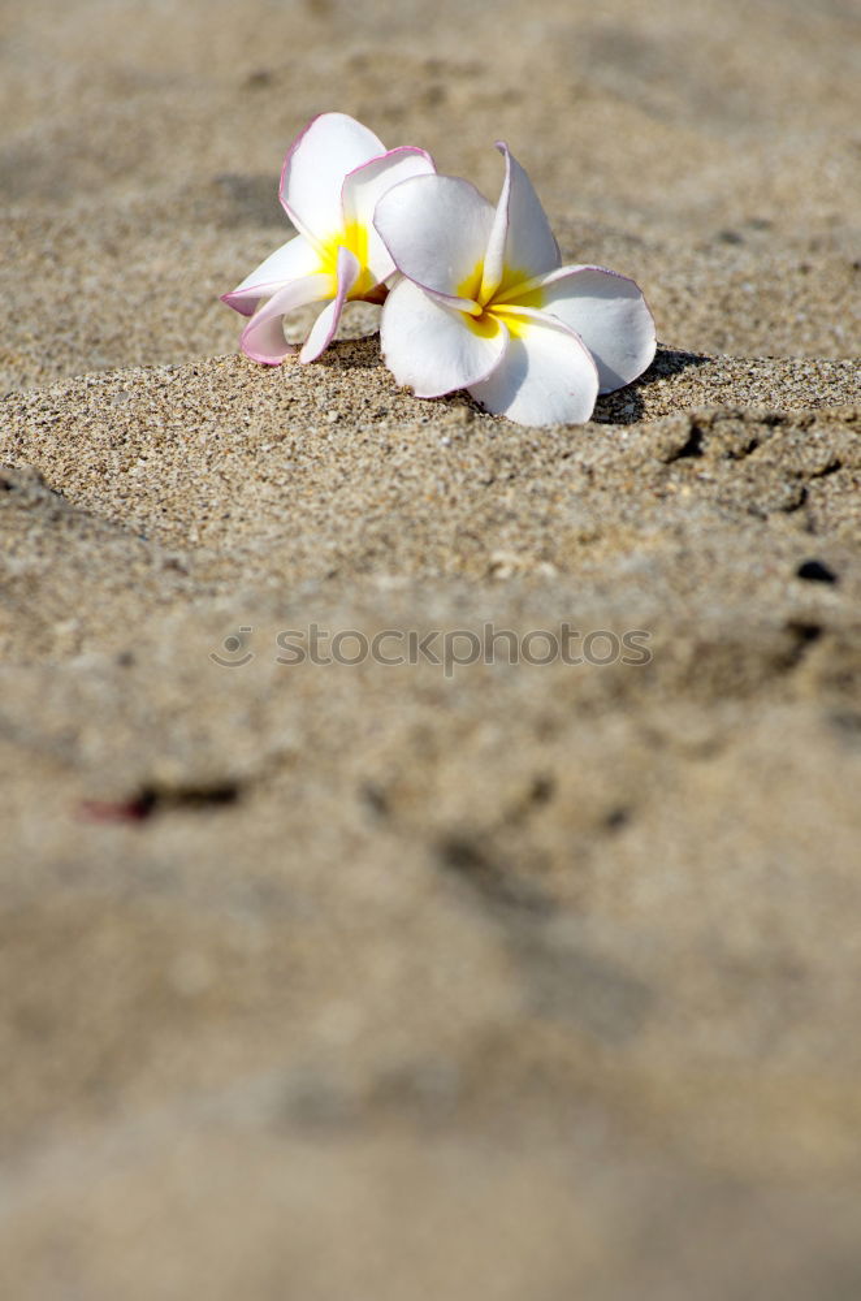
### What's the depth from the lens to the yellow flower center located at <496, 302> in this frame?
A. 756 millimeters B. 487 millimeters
B

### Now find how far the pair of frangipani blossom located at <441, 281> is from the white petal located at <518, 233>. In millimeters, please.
25 millimeters.

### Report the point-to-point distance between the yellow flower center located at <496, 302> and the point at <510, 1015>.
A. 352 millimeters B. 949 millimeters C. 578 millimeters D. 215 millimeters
D

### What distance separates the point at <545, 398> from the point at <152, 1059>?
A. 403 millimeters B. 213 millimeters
B

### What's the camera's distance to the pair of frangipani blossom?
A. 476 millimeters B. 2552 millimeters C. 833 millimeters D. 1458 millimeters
A

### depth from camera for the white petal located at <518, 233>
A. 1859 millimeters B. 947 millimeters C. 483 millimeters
C

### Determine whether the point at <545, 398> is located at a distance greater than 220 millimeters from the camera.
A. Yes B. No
A

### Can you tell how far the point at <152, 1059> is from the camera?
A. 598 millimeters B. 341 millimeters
B

